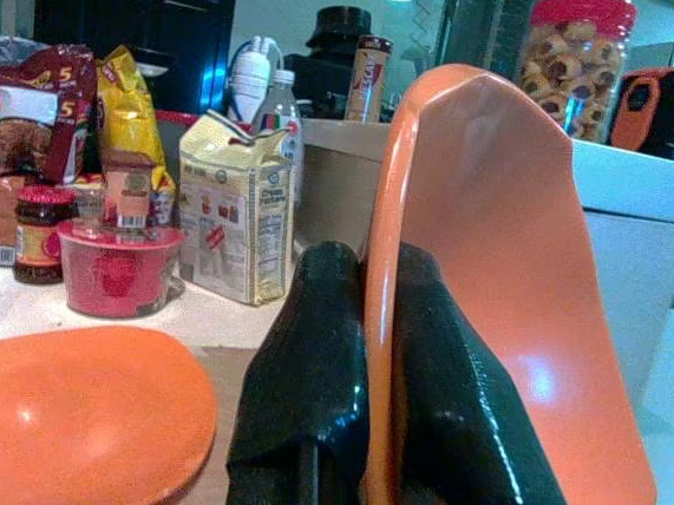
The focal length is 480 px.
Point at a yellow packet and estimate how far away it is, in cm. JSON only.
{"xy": [124, 100], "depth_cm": 56.8}
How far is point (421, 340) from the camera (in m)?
0.063
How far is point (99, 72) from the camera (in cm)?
56.6
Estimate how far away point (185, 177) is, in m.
0.568
